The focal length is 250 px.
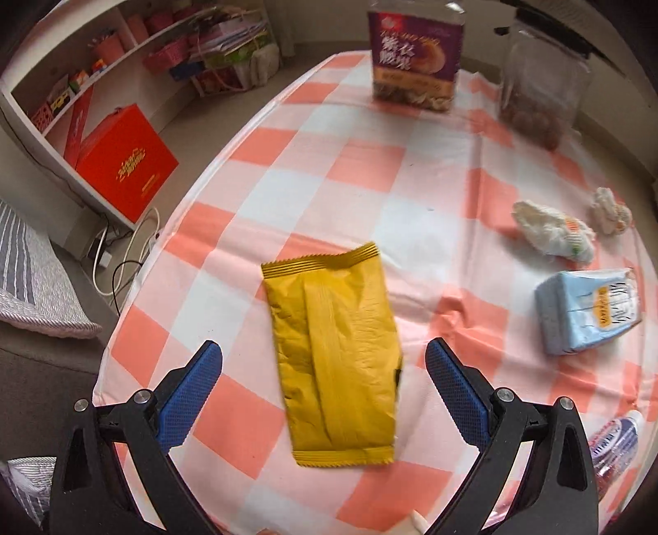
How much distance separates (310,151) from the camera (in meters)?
0.216

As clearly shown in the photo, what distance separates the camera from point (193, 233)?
0.654ft

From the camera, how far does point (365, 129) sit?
0.216 meters

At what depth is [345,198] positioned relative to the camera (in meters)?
0.187

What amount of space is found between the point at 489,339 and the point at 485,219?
0.292ft

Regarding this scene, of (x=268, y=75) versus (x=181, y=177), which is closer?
(x=181, y=177)

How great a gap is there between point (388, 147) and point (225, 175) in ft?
0.509

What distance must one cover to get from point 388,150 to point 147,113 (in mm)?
1195

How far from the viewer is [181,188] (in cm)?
63.5

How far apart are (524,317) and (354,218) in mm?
142

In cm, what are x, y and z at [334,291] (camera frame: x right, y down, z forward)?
(0.6, 1.1, 15.0)

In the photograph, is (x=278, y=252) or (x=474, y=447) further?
(x=278, y=252)

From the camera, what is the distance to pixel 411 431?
0.391 feet

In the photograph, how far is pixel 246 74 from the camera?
2.521 feet

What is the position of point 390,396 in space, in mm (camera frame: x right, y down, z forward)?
(36, 66, 122)

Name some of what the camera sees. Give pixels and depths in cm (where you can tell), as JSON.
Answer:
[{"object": "wrapper", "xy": [332, 358], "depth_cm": 13.3}, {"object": "carton", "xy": [588, 312]}, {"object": "checked table", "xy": [362, 172], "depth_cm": 19.5}]

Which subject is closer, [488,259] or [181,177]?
[488,259]

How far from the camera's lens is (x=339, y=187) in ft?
0.632
